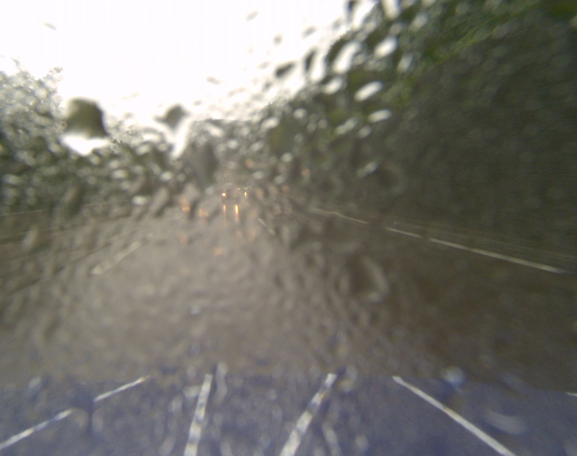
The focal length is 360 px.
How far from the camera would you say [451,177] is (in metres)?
13.3

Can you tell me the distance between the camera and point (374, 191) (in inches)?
756

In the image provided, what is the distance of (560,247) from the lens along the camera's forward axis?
9096 millimetres

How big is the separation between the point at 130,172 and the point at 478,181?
30821mm

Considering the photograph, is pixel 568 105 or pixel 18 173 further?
pixel 18 173

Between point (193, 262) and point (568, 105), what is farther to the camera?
point (568, 105)

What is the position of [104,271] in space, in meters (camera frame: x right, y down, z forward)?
(-3.75, 0.91, 6.87)

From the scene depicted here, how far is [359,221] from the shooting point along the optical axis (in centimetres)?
1624

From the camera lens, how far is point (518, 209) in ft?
34.2

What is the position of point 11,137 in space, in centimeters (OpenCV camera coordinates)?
(-1388, -447, 1544)

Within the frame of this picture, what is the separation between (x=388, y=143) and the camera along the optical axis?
739 inches

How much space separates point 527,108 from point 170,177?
48.4m

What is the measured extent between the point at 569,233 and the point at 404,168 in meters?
8.09

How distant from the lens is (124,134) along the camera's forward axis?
6411cm

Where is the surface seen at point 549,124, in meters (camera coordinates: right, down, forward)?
(5.99, -2.56, 10.08)

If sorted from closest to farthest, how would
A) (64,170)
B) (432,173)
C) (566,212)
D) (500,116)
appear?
(566,212) → (500,116) → (432,173) → (64,170)

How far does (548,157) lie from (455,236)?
276 centimetres

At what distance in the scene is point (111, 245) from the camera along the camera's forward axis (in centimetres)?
1011

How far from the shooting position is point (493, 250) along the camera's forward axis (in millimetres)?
9845

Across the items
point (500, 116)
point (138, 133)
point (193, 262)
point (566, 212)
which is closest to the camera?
point (193, 262)

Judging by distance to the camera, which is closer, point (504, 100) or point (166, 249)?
point (166, 249)

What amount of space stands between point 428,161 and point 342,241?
6.09 meters

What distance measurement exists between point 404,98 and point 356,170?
461 centimetres
